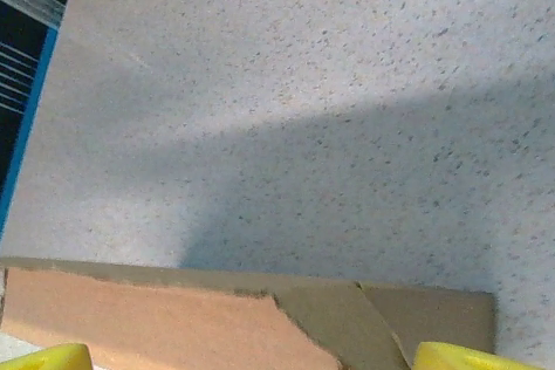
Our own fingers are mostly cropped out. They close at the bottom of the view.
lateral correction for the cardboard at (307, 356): Right.
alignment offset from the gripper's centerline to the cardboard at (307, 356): Right: 20 mm; down: 46 mm.
